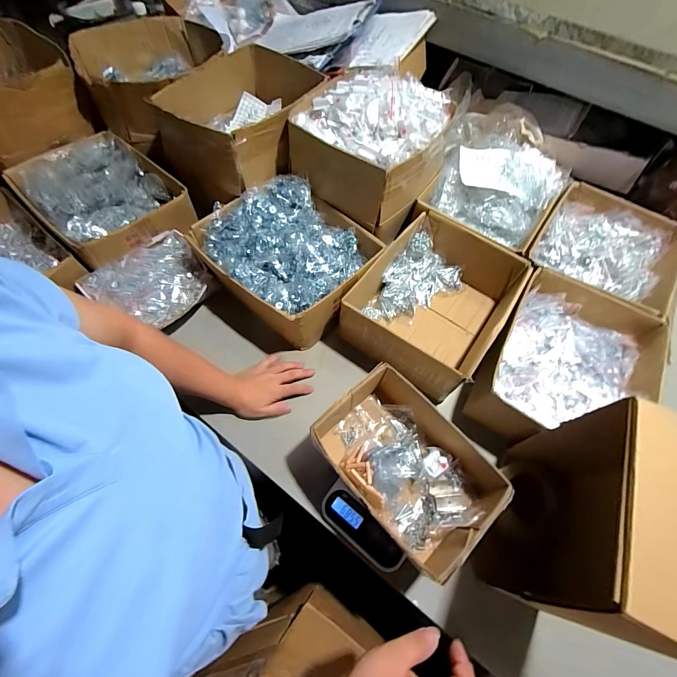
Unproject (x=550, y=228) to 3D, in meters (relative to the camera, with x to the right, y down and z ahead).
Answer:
(0.516, -0.266, 0.809)

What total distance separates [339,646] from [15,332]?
1.772 feet

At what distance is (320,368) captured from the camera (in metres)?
0.678

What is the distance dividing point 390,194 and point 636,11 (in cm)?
83.9

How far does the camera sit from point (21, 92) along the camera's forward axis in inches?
29.30

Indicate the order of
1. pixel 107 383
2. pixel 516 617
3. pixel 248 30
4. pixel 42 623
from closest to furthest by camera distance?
pixel 42 623 < pixel 107 383 < pixel 516 617 < pixel 248 30

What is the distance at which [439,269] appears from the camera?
30.26 inches

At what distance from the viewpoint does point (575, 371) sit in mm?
619

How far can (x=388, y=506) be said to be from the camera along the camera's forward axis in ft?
1.651

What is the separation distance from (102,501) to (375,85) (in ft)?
2.691

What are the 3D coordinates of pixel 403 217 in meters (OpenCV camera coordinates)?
(0.150, -0.279, 0.765)

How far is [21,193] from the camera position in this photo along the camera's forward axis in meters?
0.732

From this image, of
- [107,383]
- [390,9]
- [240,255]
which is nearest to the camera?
[107,383]

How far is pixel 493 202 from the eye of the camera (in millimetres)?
782

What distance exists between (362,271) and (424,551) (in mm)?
470

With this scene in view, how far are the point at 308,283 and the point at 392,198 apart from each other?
245 mm

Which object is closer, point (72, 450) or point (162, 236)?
point (72, 450)

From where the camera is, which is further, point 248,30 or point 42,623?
point 248,30

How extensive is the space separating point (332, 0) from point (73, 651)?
1.346 metres

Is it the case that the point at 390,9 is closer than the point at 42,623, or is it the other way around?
the point at 42,623

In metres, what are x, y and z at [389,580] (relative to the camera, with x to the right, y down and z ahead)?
(0.077, 0.363, 0.500)

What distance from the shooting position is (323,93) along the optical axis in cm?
72.5

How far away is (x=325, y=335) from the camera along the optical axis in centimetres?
69.7
